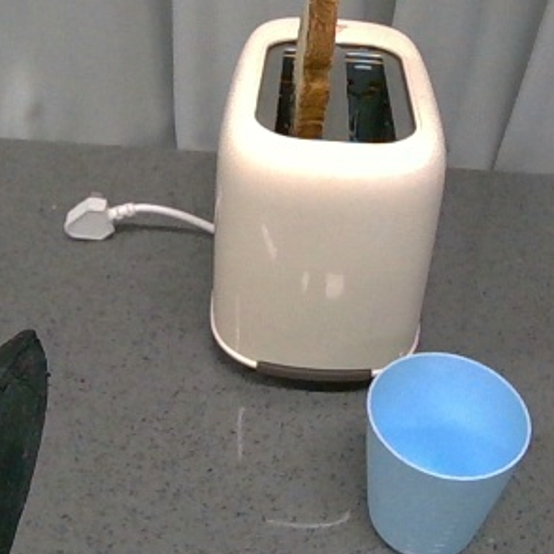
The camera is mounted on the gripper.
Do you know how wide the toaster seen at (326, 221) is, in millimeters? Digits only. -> 123
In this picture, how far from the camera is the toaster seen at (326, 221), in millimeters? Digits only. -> 403
